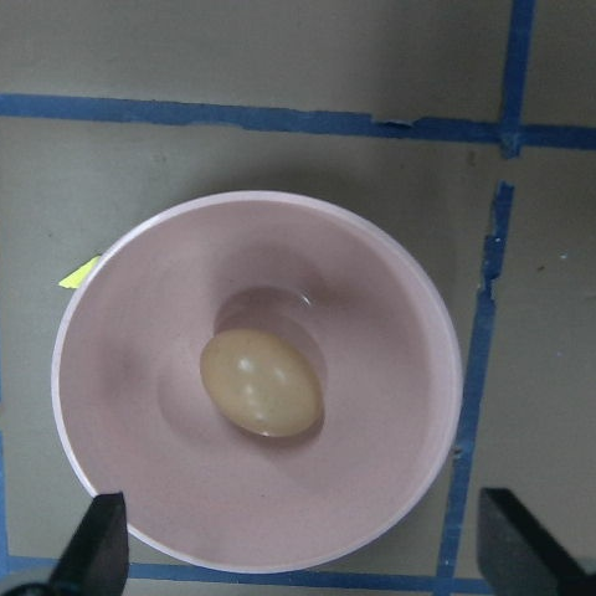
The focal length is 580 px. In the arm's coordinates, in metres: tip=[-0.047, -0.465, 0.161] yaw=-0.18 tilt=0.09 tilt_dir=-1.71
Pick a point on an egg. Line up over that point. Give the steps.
Egg: at (258, 379)
Spot straight below the gripper: (282, 396)
Offset right in the image ≈ -0.010 m
Offset up in the image ≈ 0.007 m
Image right, in the arm's axes = (cos(yaw), sin(yaw)) = (cos(-0.18), sin(-0.18)) = (0.984, -0.179)
Image up, in the arm's axes = (-sin(yaw), cos(yaw)) = (0.179, 0.984)
Move = offset right × image right + offset up × image up = -0.010 × (0.984, -0.179) + 0.007 × (0.179, 0.984) = (-0.009, 0.009) m
New position = tip + move = (-0.047, -0.465) + (-0.009, 0.009) = (-0.056, -0.456) m
Distance to move = √((-0.009)² + 0.009²) = 0.013 m
Already lined up (within 0.02 m)? 0.013 < 0.02, so yes
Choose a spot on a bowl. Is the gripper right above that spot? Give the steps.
Bowl: at (222, 497)
Spot straight below the gripper: (282, 396)
Offset right in the image ≈ -0.027 m
Offset up in the image ≈ -0.047 m
Image right, in the arm's axes = (cos(yaw), sin(yaw)) = (cos(-0.18), sin(-0.18)) = (0.984, -0.179)
Image up, in the arm's axes = (-sin(yaw), cos(yaw)) = (0.179, 0.984)
Move = offset right × image right + offset up × image up = -0.027 × (0.984, -0.179) + (-0.047) × (0.179, 0.984) = (-0.035, -0.041) m
New position = tip + move = (-0.047, -0.465) + (-0.035, -0.041) = (-0.082, -0.506) m
Distance to move = √((-0.035)² + (-0.041)²) = 0.054 m
Lined up (within 0.02 m)? 0.054 ≥ 0.02, so no
